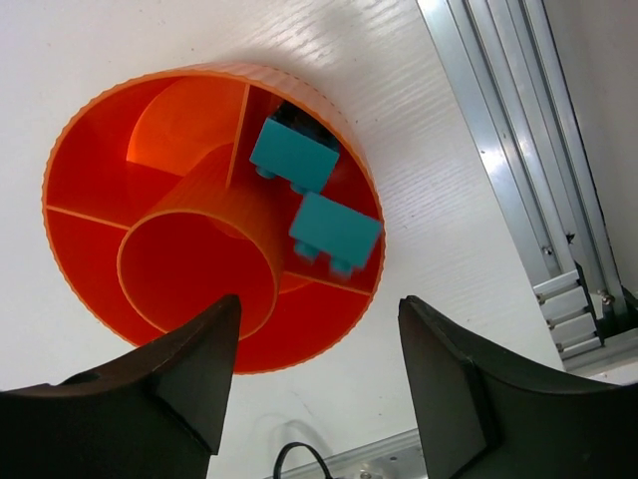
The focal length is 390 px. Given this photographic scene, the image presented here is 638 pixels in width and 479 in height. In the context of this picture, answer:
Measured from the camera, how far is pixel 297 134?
0.494ft

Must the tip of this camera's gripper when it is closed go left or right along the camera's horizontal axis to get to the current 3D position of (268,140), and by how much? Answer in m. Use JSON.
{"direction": "left", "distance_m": 0.019}

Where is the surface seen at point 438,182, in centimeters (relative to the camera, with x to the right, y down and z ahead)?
(7.2, -4.0, 25.1)

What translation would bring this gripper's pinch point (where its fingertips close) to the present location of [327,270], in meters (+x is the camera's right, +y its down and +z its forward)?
(0.003, -0.009, 0.035)

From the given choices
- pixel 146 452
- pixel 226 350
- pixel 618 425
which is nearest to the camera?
pixel 618 425

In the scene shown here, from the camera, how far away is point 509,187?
0.27 m

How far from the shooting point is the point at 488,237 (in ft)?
0.88

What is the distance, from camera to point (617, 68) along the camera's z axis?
0.782 ft

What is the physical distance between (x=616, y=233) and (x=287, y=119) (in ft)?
0.94

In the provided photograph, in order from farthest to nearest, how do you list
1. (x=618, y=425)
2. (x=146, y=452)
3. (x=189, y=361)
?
(x=189, y=361) > (x=146, y=452) > (x=618, y=425)

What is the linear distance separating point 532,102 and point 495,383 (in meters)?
0.25

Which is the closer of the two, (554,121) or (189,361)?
(189,361)

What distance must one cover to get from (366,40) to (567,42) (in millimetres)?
135

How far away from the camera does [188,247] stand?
0.677 feet

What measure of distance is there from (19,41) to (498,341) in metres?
0.38

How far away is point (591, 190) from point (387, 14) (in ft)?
0.68

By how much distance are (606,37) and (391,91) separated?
0.14 metres

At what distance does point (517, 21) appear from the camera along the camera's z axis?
0.24 metres

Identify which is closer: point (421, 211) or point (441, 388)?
point (441, 388)

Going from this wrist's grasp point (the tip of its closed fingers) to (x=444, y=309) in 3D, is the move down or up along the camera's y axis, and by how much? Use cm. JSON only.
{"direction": "down", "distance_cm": 2.8}

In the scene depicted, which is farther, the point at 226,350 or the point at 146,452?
the point at 226,350

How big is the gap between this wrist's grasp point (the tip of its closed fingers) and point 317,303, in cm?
8.0

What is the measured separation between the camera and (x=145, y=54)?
22.1cm

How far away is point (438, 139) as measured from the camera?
23.8 centimetres

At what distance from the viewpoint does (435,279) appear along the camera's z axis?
286 millimetres

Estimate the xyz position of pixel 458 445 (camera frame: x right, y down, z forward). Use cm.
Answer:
(2.9, 4.4, 8.6)

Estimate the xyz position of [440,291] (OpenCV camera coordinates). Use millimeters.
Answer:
(84, 35, 291)
